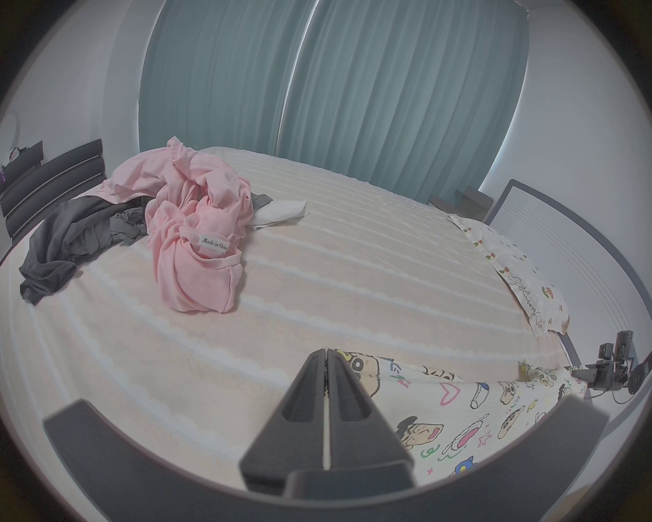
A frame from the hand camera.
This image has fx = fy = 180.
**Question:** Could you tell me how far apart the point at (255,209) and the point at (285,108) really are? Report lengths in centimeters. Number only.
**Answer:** 113.8

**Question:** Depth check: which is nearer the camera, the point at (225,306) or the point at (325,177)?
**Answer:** point at (225,306)

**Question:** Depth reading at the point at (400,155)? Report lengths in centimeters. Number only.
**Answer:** 108.6

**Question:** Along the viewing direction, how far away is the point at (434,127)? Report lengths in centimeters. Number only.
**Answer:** 92.5

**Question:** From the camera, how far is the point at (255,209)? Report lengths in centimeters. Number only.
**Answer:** 33.6

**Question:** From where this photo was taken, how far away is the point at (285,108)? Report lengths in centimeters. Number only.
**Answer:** 95.8

